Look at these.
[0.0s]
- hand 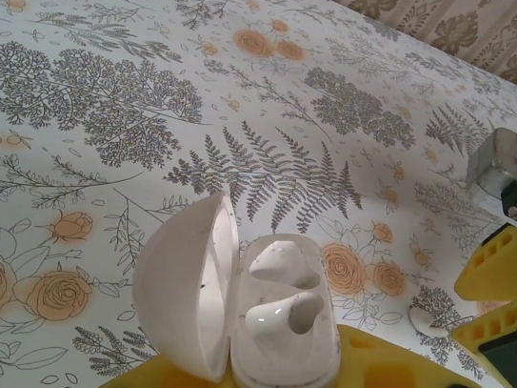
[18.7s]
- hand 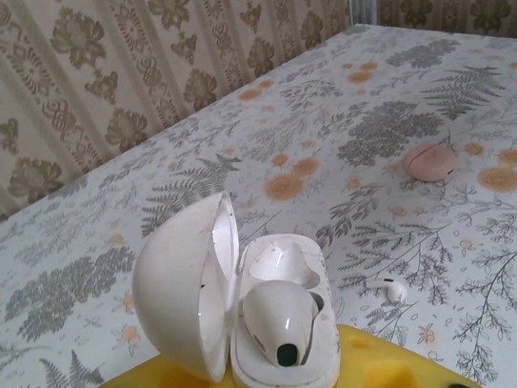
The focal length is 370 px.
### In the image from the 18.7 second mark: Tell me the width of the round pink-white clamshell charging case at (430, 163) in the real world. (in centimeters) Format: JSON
{"estimate_cm": 5.1}

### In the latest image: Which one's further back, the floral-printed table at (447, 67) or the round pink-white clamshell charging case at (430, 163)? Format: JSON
{"estimate": "floral-printed table"}

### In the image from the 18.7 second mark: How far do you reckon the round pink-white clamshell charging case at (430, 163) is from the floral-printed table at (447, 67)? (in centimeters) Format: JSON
{"estimate_cm": 27.5}

